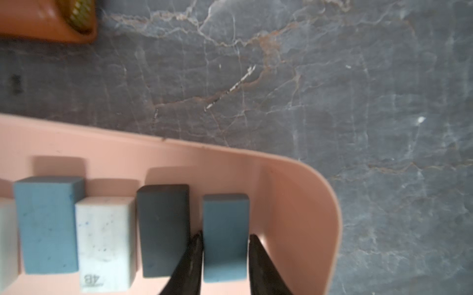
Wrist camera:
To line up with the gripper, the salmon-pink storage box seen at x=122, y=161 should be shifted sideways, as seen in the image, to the right.
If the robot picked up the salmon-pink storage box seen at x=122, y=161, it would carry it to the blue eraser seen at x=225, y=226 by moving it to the right in the frame.
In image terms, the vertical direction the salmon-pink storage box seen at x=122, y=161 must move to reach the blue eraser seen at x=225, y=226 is down.
